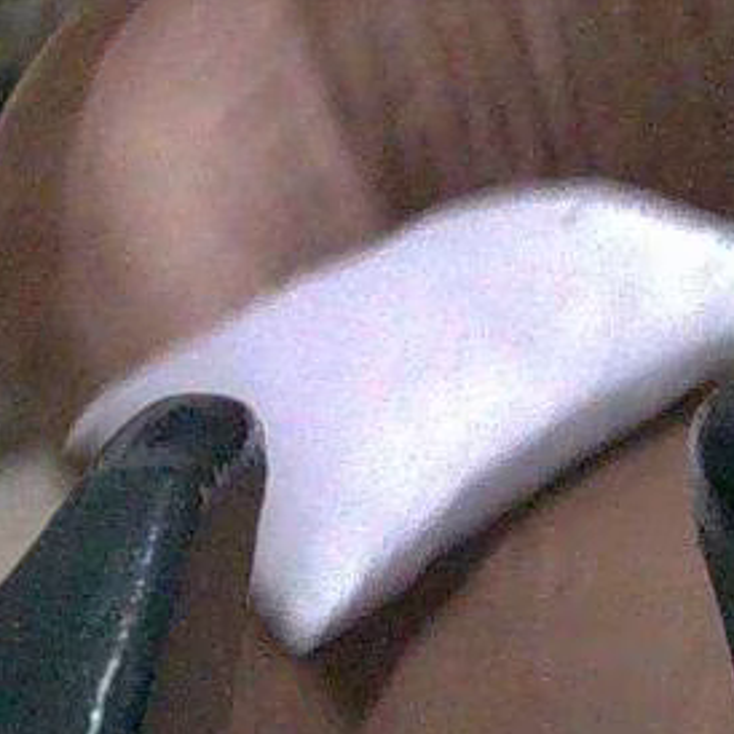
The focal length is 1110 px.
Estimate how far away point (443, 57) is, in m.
0.895
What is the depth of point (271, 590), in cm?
54.9
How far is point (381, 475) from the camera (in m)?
0.575
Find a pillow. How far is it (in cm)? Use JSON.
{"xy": [427, 376], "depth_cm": 61.9}
